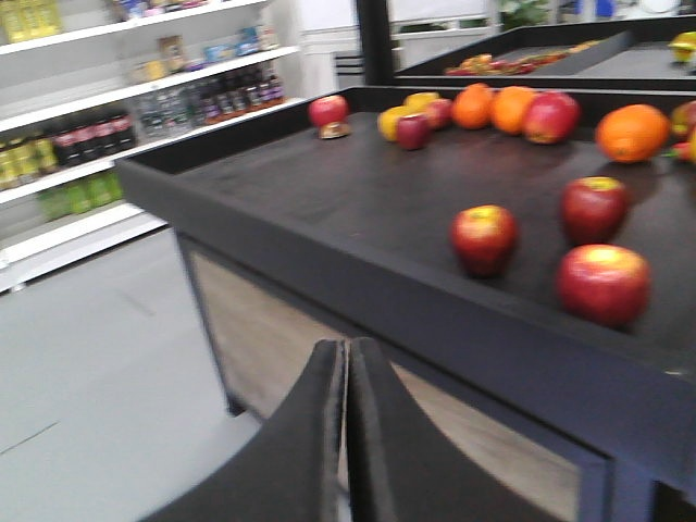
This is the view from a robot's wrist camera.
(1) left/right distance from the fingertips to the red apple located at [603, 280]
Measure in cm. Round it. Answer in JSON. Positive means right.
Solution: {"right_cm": 23}
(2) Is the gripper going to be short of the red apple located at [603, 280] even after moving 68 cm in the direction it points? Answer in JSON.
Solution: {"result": false}
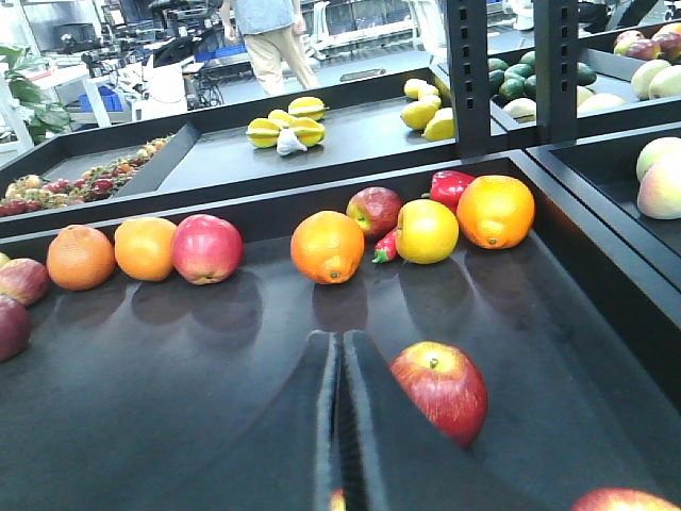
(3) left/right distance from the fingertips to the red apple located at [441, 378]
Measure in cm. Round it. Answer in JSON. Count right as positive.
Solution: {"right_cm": 8}
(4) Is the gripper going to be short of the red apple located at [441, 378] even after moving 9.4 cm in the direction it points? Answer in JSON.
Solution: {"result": true}
